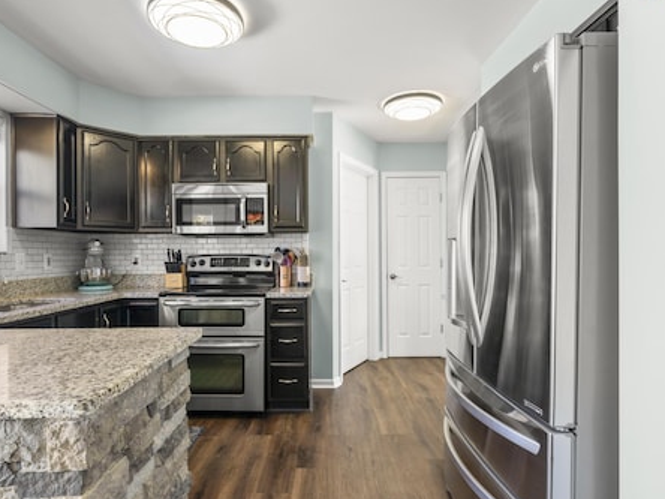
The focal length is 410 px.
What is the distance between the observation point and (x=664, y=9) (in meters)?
0.94

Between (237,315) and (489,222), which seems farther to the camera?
(237,315)

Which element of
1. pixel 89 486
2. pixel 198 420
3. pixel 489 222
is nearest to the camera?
pixel 89 486

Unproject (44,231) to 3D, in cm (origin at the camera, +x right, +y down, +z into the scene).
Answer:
(-225, -14, 318)

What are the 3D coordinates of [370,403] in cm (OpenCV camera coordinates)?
(31, 126, 331)

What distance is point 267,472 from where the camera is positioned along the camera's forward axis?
7.31 ft

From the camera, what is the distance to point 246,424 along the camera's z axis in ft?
9.48

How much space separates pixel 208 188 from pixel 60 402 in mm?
2850

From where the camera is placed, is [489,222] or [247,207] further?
[247,207]

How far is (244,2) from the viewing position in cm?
213

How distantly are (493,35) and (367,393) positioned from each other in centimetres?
282

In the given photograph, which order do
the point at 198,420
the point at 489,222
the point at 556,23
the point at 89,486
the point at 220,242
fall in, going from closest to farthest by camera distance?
the point at 89,486
the point at 489,222
the point at 556,23
the point at 198,420
the point at 220,242

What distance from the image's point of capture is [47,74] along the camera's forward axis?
8.98 feet

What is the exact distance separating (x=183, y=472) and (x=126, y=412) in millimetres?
445

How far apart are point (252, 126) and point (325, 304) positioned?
1.63 metres

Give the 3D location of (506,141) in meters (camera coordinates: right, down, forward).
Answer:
(0.59, -0.36, 1.41)

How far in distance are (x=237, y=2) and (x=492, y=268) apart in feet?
5.96

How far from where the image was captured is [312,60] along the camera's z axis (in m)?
2.76

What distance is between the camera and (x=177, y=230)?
3355 millimetres

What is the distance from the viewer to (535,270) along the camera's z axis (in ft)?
4.06

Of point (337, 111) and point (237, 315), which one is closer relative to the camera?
point (237, 315)

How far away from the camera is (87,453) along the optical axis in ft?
2.29

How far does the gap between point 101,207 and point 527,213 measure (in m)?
3.11
